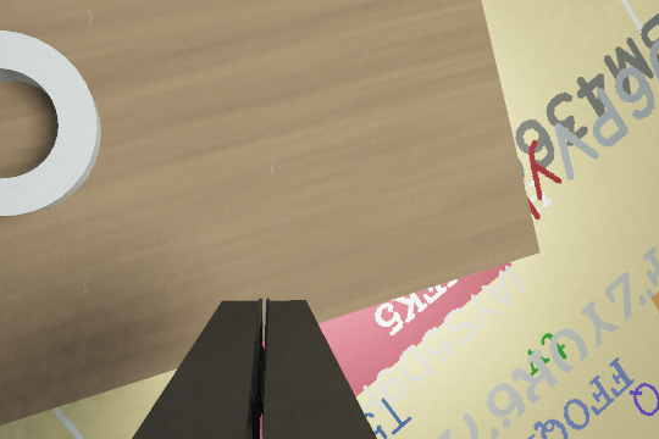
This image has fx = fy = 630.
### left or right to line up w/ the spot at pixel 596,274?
right

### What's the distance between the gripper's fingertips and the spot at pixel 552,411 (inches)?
approx. 6.3 inches

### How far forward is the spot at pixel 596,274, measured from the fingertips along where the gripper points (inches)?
approx. 4.0 inches

